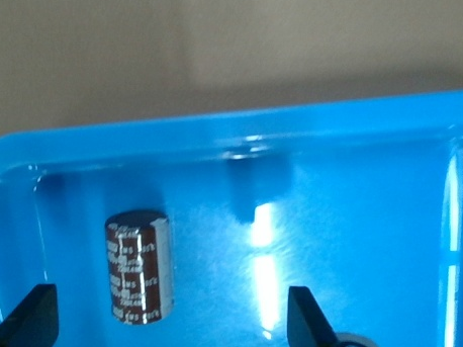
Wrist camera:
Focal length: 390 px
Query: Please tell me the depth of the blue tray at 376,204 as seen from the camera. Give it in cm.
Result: About 19.7 cm from the camera.
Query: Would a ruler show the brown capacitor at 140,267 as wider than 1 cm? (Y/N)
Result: Y
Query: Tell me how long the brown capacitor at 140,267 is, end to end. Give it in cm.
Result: Around 5.2 cm, longest side.
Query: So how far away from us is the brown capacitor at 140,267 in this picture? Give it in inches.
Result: About 6.8 in.
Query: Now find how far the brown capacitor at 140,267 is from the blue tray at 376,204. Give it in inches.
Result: They're about 4.8 in apart.
